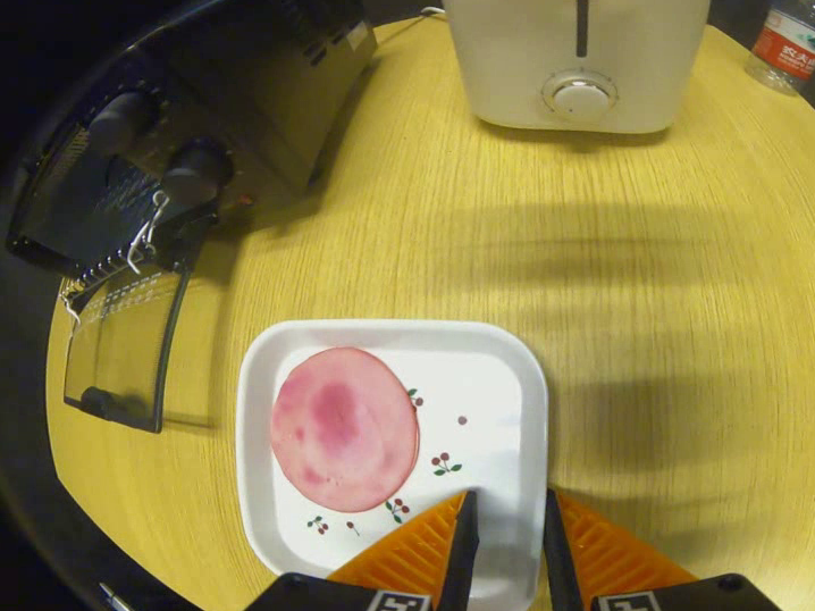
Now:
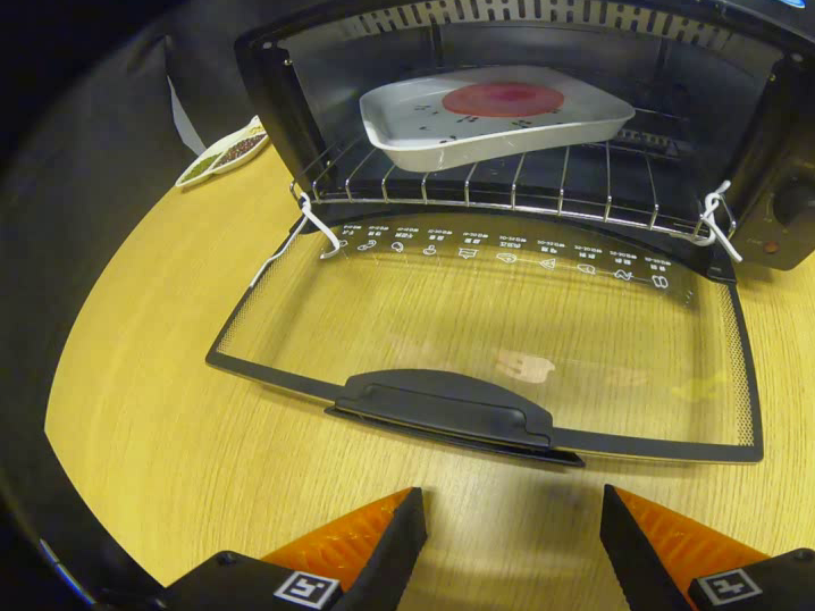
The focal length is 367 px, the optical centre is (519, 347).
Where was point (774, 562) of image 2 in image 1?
on the gripper
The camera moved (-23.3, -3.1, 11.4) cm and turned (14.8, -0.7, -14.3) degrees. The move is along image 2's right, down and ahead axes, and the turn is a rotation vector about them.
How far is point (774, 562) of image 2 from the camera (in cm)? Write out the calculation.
Match in image 1: it moves with the camera, so can't triangulate
Estimated depth ≈ 6.0 cm
